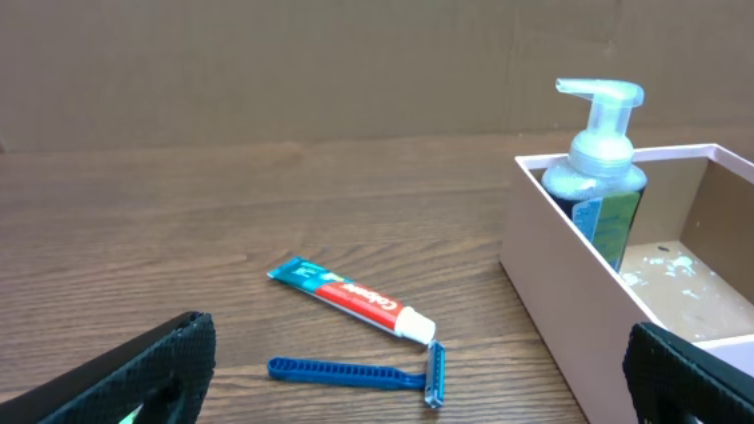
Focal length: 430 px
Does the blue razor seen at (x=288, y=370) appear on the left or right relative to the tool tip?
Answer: left
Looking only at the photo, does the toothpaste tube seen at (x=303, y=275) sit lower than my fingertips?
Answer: no
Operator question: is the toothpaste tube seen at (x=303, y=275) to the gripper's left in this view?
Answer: yes
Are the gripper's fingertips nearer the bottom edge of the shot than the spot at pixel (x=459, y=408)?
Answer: no
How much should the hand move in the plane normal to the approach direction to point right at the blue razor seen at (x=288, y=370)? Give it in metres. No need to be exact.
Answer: 0.08m to the left / 0.15m down
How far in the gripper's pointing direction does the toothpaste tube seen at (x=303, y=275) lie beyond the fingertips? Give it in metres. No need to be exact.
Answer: roughly 0.21m
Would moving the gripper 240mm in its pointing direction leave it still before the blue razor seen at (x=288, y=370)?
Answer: no
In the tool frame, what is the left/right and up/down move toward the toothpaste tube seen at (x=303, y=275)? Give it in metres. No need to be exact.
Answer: 0.09m to the left / 0.15m down
